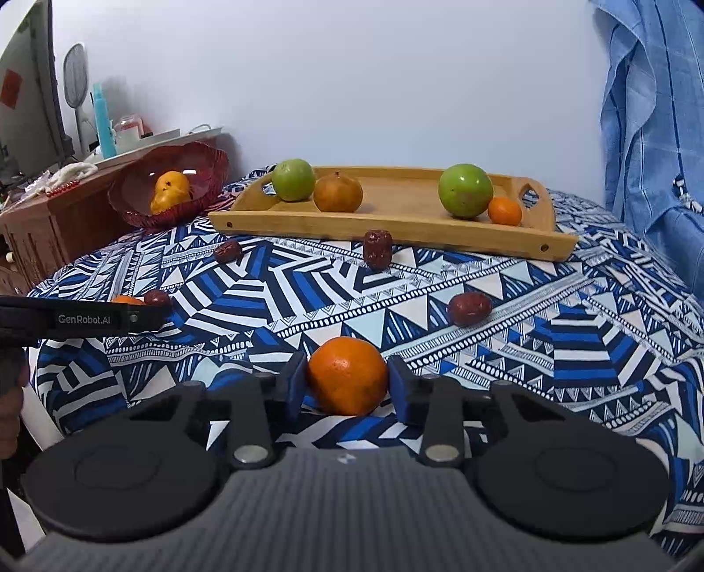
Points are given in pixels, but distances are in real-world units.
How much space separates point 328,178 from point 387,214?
0.076 meters

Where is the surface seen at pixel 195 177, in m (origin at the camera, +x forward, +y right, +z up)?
(0.528, -0.278, 0.189)

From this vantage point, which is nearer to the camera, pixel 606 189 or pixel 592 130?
pixel 592 130

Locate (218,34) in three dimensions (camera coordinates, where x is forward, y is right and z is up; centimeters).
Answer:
(63.8, -34.9, 65.9)

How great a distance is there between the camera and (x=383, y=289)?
244 mm

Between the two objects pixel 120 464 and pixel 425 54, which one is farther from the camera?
pixel 425 54

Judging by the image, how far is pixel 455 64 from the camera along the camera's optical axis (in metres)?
0.552

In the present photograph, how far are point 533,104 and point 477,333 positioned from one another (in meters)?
0.616

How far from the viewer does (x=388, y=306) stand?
228 millimetres

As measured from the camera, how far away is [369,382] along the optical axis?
0.121 m

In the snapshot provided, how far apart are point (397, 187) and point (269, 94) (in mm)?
494

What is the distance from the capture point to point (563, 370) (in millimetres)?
162

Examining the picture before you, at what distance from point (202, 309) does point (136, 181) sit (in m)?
0.405

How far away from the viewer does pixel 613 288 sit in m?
0.224

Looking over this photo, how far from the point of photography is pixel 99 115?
526mm

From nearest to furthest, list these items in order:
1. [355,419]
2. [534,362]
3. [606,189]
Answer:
[355,419] < [534,362] < [606,189]

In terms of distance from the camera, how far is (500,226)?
26.0cm

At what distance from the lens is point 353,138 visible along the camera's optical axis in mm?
708

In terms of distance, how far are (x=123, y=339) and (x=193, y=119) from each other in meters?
0.833

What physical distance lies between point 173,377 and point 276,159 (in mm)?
726

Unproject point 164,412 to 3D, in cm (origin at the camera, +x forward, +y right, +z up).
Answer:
(7.3, -5.0, -3.5)

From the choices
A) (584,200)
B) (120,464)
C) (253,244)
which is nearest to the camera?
(120,464)

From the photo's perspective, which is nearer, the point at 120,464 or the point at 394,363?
the point at 120,464
